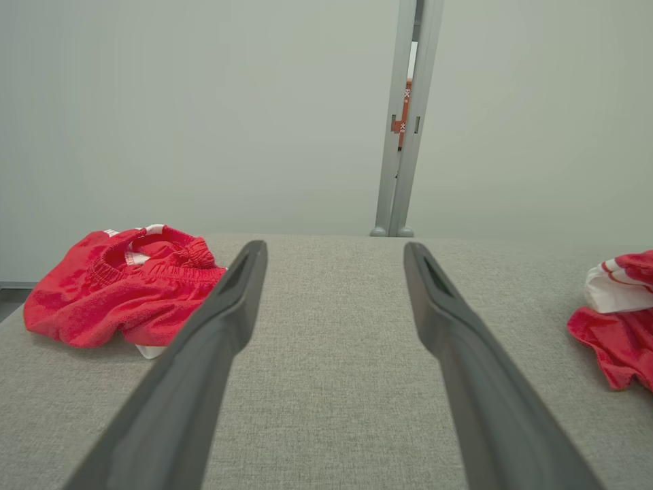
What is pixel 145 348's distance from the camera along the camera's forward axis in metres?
0.261

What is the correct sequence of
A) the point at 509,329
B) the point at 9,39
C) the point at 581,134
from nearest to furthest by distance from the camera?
the point at 509,329 → the point at 9,39 → the point at 581,134

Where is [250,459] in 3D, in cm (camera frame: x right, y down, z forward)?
(-4.6, 13.0, 20.2)

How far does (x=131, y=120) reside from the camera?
0.654 metres

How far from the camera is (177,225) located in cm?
76.4

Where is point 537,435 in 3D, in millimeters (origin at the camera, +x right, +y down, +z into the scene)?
(34, 31, 53)

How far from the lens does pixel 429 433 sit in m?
0.219

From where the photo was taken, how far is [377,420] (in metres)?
0.225

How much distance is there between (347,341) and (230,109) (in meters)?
0.559

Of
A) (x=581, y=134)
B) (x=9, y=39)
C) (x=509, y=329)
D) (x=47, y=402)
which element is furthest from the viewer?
(x=581, y=134)

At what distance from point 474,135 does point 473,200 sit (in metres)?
0.152

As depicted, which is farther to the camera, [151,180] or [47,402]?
[151,180]

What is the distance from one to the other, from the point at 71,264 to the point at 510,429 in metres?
0.382

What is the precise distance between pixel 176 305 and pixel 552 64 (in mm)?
808

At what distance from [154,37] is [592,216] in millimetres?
1058

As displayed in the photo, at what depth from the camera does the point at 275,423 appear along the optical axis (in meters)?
0.221

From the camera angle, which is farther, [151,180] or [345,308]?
[151,180]

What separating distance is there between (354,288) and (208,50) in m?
0.550

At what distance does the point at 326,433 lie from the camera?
0.217 m

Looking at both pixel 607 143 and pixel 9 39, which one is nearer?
pixel 9 39

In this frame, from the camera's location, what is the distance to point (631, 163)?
2.473 ft

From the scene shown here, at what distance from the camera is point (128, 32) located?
58.4 cm

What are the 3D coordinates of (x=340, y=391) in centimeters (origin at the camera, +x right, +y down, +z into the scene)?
(1.0, 10.6, 24.2)
